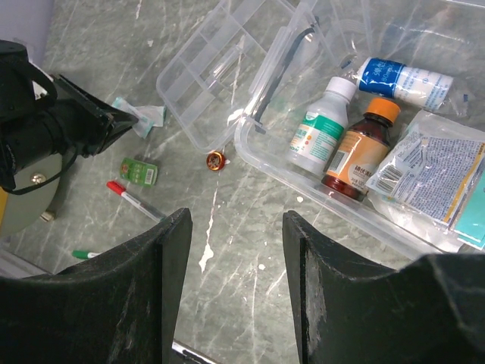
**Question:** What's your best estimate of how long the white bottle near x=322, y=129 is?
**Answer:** 10.0 cm

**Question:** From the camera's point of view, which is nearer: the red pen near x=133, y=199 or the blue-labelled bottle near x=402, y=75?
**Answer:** The blue-labelled bottle

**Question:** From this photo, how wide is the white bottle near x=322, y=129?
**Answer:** 4.2 cm

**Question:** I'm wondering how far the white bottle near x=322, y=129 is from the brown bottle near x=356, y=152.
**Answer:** 4.1 cm

